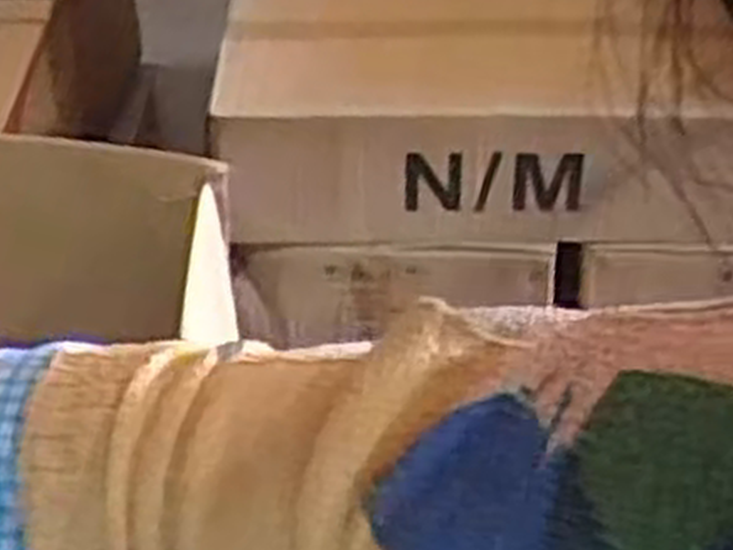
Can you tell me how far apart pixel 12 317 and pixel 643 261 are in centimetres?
77.6

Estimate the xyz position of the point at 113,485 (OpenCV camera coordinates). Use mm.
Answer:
(-66, 55, 337)

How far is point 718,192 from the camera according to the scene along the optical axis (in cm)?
156.4

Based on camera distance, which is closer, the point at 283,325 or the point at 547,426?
the point at 547,426

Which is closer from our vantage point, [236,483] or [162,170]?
[236,483]

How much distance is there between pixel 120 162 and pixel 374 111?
41.7cm

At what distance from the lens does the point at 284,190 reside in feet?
5.117

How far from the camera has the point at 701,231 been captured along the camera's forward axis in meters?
1.590

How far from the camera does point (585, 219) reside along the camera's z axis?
1.577 metres

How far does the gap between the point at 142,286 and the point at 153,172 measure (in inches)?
5.06

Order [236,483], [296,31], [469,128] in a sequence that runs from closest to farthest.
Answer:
[236,483] → [469,128] → [296,31]

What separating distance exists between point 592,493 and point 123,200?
1.010m

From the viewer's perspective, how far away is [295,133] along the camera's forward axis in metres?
1.537

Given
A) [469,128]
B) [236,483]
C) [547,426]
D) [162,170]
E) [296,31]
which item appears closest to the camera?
[547,426]

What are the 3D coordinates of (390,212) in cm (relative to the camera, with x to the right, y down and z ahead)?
(3.0, -7.6, 157.1)

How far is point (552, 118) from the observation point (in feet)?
5.128

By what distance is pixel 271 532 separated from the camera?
31.8 cm

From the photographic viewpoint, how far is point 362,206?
1570mm

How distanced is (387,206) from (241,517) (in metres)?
1.258

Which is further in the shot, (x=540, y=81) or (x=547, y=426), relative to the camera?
(x=540, y=81)

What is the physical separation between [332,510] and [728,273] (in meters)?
1.395

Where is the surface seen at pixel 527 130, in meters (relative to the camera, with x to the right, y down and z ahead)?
(0.194, -0.175, 1.550)

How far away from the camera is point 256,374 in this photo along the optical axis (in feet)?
1.164
